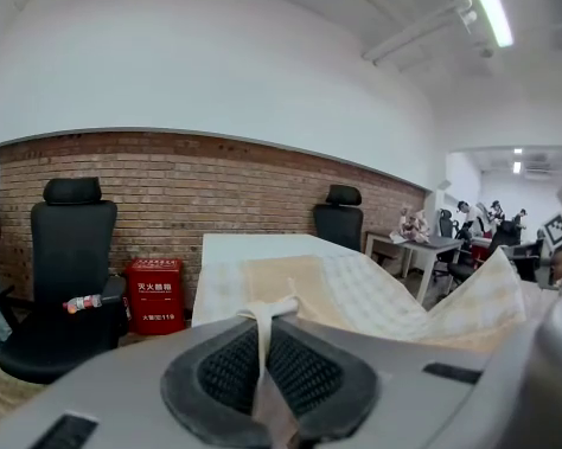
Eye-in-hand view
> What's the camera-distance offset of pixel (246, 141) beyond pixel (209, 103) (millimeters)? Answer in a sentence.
Taking pixel (209, 103) as the reference, pixel (246, 141) is farther away by 288 mm.
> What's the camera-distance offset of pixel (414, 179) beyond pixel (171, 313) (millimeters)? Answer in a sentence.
Taking pixel (171, 313) as the reference, pixel (414, 179) is farther away by 1195 mm.
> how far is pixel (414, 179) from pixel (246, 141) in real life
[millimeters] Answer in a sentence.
The distance separating pixel (246, 141) and pixel (414, 179) is roughly 2361 mm.
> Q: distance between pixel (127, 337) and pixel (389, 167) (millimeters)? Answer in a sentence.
distance from pixel (127, 337) to pixel (389, 167) is roughly 3004 mm
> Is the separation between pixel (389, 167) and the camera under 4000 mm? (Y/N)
Y.
